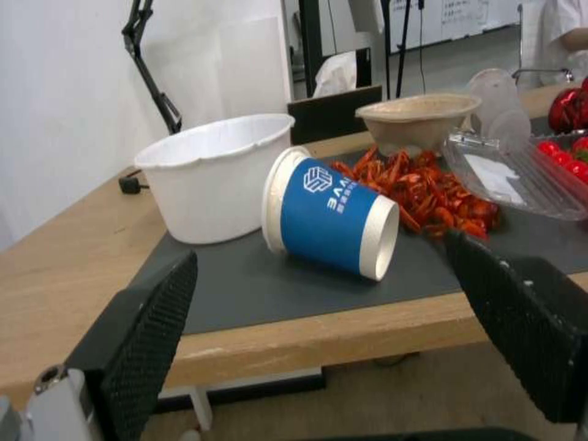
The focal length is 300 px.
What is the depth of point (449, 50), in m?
2.535
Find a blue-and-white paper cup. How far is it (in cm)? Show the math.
Location: (327, 218)
Edge pixels: (264, 194), (397, 232)
Apparent size = √((397 − 264)² + (232 − 194)²) = 138 px
Physical size ≈ 13.1 cm
Distance from the camera = focal length × physical size / apparent size = 300 × 13.1 / 138 = 28.5 cm
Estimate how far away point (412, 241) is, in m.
0.318
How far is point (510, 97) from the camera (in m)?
0.464
